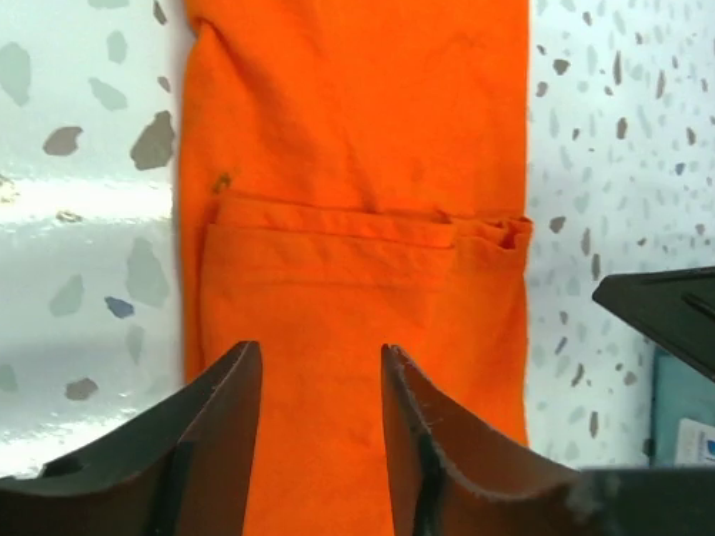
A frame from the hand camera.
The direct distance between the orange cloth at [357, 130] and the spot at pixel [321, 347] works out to 10 cm.
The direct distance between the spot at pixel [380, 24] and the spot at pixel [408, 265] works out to 12 cm.
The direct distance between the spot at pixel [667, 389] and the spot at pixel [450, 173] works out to 31 cm.
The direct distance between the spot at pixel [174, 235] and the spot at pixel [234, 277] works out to 3 cm.
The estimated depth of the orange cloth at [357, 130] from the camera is 25 cm.
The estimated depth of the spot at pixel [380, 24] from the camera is 26 cm.
